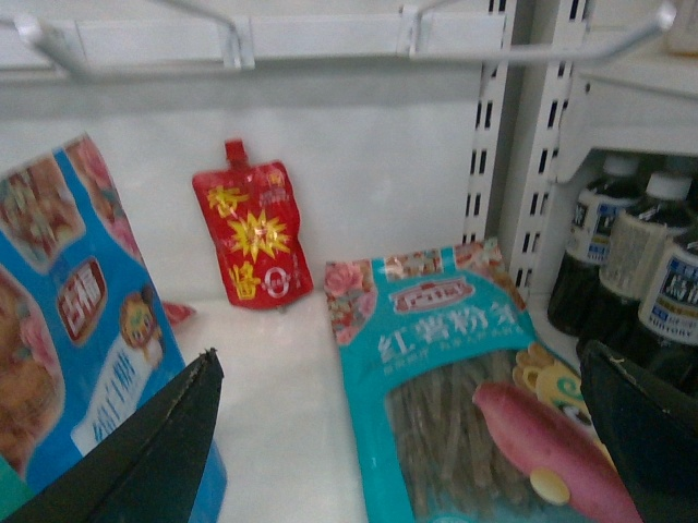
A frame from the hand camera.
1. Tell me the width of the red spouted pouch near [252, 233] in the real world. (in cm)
9 cm
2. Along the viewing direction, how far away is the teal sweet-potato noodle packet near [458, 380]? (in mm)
320 mm
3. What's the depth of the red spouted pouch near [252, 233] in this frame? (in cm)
45 cm
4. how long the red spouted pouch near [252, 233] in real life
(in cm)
17 cm
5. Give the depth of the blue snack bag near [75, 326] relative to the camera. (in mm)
184 mm
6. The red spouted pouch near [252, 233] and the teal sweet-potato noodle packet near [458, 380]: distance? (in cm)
25 cm
